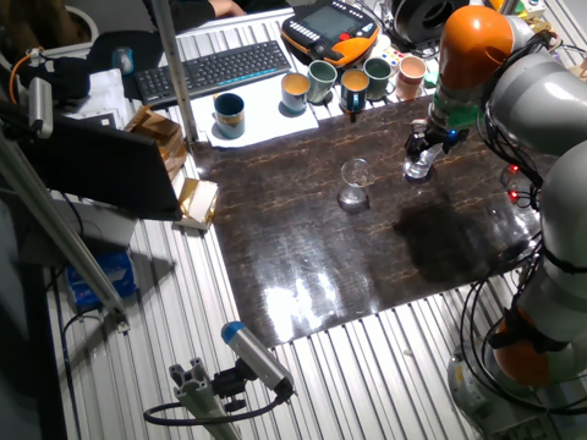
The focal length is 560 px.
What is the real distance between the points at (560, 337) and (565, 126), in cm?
34.1
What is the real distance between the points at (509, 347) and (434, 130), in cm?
49.3
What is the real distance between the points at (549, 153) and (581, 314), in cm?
25.7
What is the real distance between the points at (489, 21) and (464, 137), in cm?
37.8
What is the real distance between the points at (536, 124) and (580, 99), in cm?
6.9
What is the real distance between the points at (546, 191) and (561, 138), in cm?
12.7
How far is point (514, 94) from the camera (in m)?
0.863
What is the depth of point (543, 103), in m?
0.826
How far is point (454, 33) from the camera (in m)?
0.972
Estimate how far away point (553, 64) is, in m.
0.866
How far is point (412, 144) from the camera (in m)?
1.248
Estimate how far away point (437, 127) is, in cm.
119.8
